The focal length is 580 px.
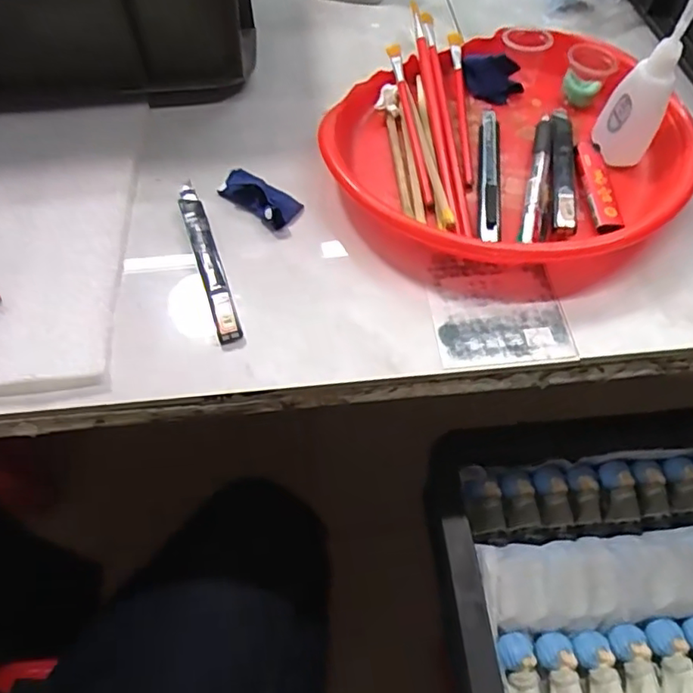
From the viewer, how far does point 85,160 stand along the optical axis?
448mm

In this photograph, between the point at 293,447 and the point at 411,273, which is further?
the point at 293,447

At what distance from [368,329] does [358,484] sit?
65.5 centimetres

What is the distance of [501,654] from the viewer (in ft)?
1.368

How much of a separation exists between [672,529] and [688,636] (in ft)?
0.255

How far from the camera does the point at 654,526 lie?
469 mm

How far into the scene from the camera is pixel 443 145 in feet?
1.439

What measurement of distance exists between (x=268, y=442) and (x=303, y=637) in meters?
0.462

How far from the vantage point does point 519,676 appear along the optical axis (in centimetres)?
41.5

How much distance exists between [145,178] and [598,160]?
1.076 ft

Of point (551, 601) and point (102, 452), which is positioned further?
point (102, 452)

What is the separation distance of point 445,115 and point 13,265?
0.331m

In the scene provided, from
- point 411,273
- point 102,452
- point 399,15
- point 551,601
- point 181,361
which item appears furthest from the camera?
point 102,452

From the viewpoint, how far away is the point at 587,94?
455mm

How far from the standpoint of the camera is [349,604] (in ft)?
3.236

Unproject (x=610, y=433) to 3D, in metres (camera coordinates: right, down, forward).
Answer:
(0.219, 0.072, 0.483)

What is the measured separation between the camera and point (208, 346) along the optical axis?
0.348m

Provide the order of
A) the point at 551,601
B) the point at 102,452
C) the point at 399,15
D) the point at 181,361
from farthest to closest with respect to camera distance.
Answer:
the point at 102,452 > the point at 399,15 > the point at 551,601 > the point at 181,361

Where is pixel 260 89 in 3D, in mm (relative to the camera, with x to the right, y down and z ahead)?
(-70, -210, 475)

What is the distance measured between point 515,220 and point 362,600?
78.8 centimetres

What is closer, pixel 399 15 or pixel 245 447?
pixel 399 15

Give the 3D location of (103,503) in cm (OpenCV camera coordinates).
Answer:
(-38.1, 24.6, 91.2)

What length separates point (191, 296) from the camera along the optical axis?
0.368 meters
